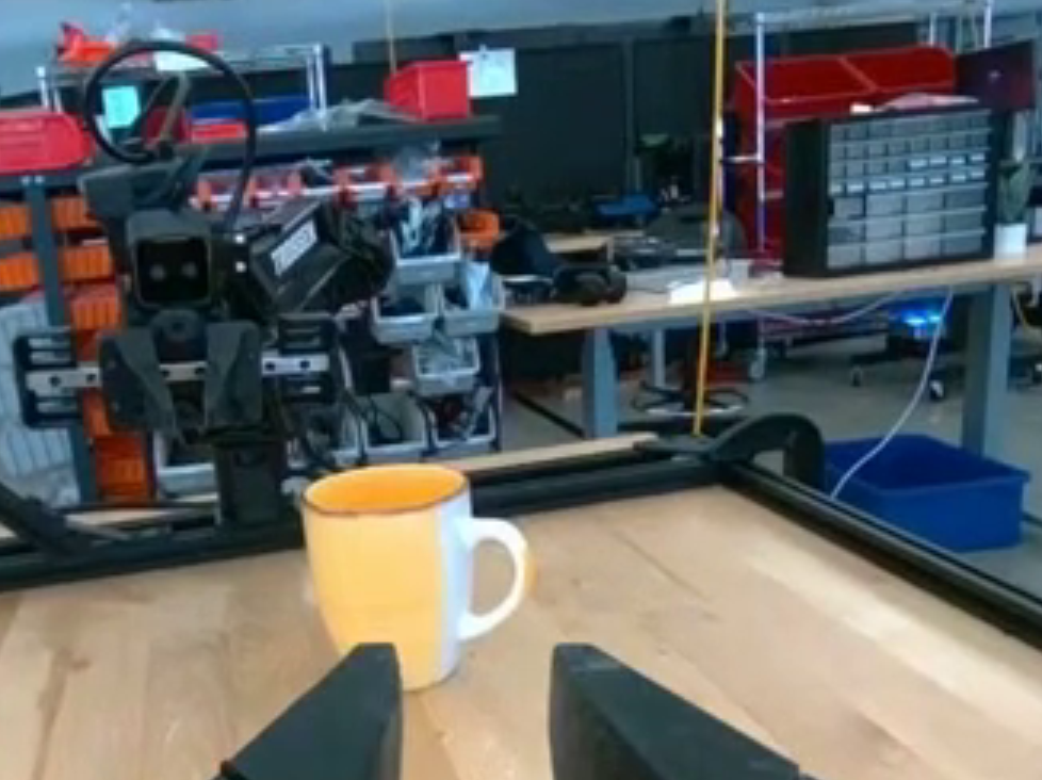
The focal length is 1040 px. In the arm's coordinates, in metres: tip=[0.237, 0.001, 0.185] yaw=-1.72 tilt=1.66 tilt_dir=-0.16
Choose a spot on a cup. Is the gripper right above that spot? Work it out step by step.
Cup: pixel (397, 535)
Where the gripper would land: below the picture
Gap right in the picture ~ -0.009 m
Gap up in the picture ~ 0.374 m
Picture right, in the arm's axes = (cos(yaw), sin(yaw)) = (cos(-1.72), sin(-1.72)) = (-0.149, -0.989)
Picture up, in the arm's axes = (-sin(yaw), cos(yaw)) = (0.989, -0.149)
Move = gap right * picture right + gap up * picture up = -0.009 * (-0.149, -0.989) + 0.374 * (0.989, -0.149) = (0.371, -0.047) m
Goal = tip + move = (0.237, 0.001) + (0.371, -0.047) = (0.608, -0.046) m
Length of the move = sqrt(0.371**2 + (-0.047)**2) = 0.374 m
Lined up (within 0.02 m)? 0.374 >= 0.02, so no
